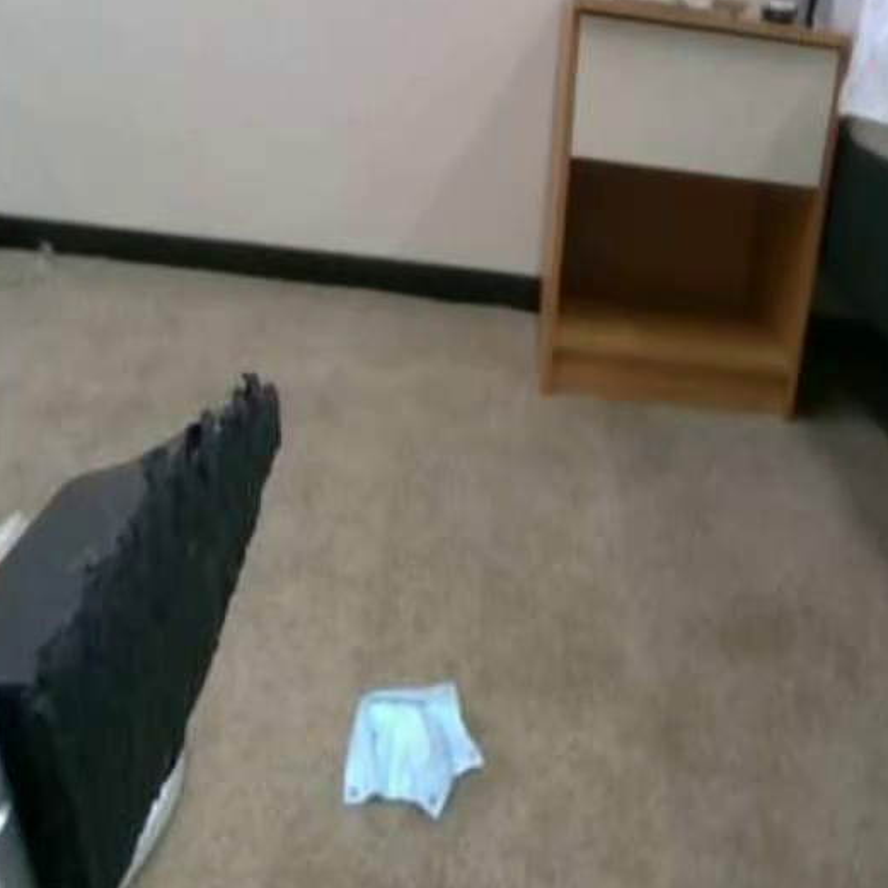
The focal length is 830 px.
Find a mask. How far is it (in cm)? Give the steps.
Position in the image: (413, 750)
Edges: (350, 734), (483, 756)
Size in the image = sqrt((483 - 350)^2 + (756 - 734)^2) = 135 px
Real size ≈ 11.2 cm
Distance from the camera = focal length * real size / size in the image = 830 * 11.2 / 135 = 68.9 cm
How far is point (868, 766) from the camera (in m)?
0.739
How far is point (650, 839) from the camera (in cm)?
64.9
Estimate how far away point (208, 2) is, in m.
1.398
